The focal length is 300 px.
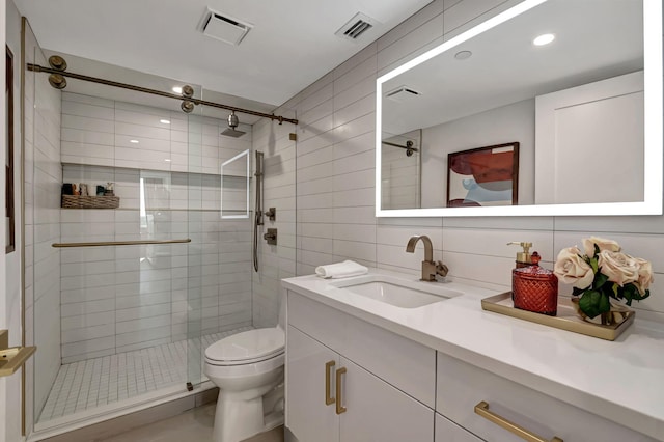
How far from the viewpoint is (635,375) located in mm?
551

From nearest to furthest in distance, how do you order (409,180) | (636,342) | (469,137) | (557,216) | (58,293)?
(636,342)
(557,216)
(469,137)
(409,180)
(58,293)

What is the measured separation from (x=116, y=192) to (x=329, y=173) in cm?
163

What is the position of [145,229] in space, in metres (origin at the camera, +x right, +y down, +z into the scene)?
(-1.46, 0.07, 2.32)

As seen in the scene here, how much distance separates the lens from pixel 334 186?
205 centimetres

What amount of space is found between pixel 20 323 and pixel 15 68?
124cm

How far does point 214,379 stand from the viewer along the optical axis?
63.2 inches

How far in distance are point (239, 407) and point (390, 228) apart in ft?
4.27

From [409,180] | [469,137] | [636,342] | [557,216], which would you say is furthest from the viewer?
[409,180]

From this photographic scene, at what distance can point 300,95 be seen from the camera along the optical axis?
2455 millimetres

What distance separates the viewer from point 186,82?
2.16 metres

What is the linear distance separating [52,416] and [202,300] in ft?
3.24

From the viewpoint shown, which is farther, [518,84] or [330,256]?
[330,256]

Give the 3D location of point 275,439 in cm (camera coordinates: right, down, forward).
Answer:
(-32, 124, 168)

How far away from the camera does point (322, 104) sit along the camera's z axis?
7.18 ft

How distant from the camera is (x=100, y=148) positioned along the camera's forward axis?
211 cm

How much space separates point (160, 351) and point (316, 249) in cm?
158

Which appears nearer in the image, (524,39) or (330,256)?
(524,39)

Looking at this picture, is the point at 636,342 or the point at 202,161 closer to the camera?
the point at 636,342

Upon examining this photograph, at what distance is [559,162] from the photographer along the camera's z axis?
102 centimetres

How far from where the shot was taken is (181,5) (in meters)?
1.47

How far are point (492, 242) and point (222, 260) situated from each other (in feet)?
6.47

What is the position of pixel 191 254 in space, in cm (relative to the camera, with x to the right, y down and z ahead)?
(-111, 27, 233)
